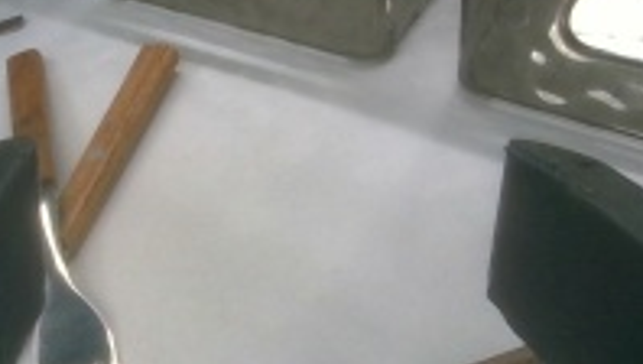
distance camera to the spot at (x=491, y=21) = 23 cm
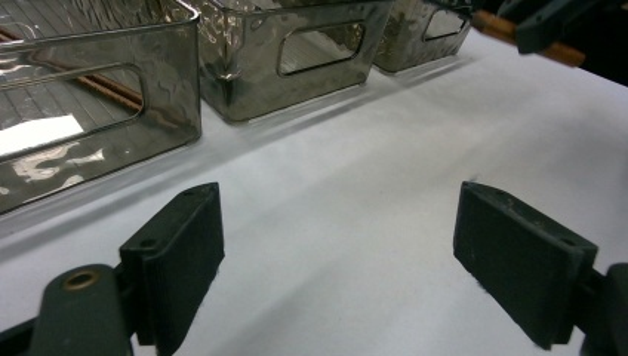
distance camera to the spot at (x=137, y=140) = 17 cm
